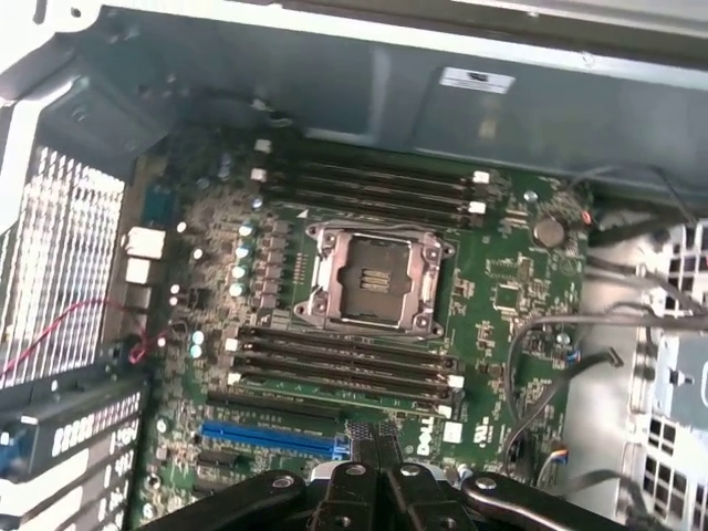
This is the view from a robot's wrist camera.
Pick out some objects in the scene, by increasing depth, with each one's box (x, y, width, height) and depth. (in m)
- black cable: [503, 313, 205, 108]; 0.232 m
- blue PCIe slot: [201, 421, 149, 39]; 0.285 m
- black RAM slot: [238, 366, 217, 43]; 0.286 m
- black cable: [586, 257, 121, 57]; 0.288 m
- black cable: [502, 348, 121, 127]; 0.288 m
- black RAM slot: [191, 478, 38, 20]; 0.289 m
- black RAM slot: [207, 391, 134, 32]; 0.290 m
- black RAM slot: [197, 450, 45, 19]; 0.291 m
- black cable: [569, 164, 129, 61]; 0.292 m
- black RAM slot: [238, 326, 222, 47]; 0.293 m
- black RAM slot: [242, 340, 210, 41]; 0.296 m
- red wire: [0, 299, 152, 78]; 0.296 m
- black RAM slot: [235, 357, 214, 41]; 0.297 m
- green motherboard: [131, 138, 459, 389]; 0.299 m
- metal CPU socket: [294, 223, 161, 114]; 0.301 m
- black RAM slot: [292, 162, 184, 38]; 0.303 m
- black RAM slot: [269, 174, 200, 38]; 0.303 m
- black RAM slot: [266, 191, 207, 38]; 0.304 m
- black cable: [545, 469, 104, 45]; 0.307 m

